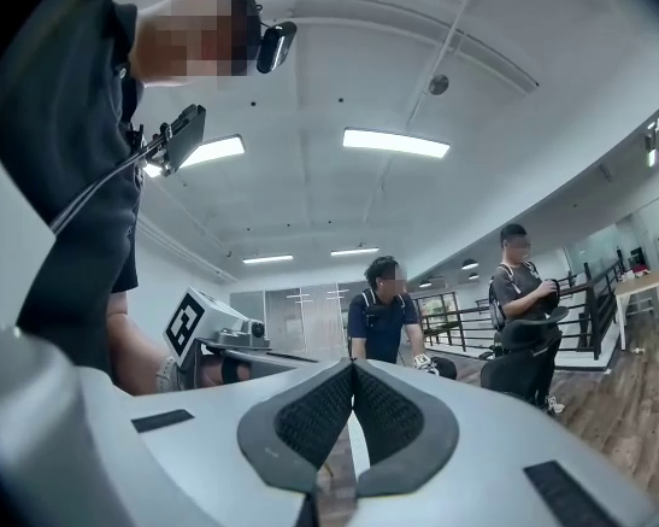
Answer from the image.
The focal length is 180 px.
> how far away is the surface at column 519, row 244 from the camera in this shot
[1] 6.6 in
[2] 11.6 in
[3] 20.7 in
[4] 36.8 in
4
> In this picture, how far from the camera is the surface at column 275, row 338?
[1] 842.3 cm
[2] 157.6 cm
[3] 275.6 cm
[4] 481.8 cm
4
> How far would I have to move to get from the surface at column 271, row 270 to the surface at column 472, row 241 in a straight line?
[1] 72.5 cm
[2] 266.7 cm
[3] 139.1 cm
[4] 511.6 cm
4
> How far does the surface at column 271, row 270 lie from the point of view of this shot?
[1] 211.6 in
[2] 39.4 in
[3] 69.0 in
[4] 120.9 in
1
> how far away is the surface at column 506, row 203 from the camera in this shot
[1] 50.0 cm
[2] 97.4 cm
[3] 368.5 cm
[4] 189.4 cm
4
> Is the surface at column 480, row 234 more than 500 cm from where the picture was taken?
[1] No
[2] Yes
1
